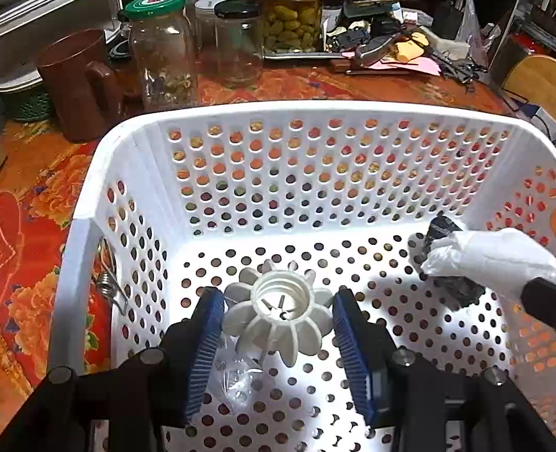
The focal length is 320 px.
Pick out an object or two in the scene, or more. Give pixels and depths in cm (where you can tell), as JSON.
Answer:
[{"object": "white perforated basket", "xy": [131, 136], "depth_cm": 15.3}, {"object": "clear crumpled wrapper", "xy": [237, 379]}, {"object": "metal spring clip", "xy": [108, 276], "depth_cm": 13.4}, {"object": "brown mug", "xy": [79, 82], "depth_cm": 26.0}, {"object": "white crumpled cloth", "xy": [493, 255], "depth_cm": 14.2}]

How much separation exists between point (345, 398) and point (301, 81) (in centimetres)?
38.0

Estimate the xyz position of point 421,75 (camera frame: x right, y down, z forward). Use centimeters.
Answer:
(23.6, -24.4, 44.2)

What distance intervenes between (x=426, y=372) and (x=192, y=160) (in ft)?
0.537

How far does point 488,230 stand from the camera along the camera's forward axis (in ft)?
0.819

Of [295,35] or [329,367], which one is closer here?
[329,367]

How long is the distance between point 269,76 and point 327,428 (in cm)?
41.3

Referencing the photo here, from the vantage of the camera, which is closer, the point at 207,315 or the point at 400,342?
the point at 207,315

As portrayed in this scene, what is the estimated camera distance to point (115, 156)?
0.145 metres

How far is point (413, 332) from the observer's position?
0.703 feet

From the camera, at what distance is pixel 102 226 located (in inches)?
5.15

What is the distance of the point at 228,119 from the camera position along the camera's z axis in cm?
16.7

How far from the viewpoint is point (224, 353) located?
0.200 metres

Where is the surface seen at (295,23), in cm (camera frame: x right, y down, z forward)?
(2.5, -28.2, 38.1)

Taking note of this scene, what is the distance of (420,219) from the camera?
0.865 feet

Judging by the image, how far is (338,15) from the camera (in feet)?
1.438

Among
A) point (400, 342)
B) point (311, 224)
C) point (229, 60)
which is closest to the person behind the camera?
point (400, 342)

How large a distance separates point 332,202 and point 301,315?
139mm
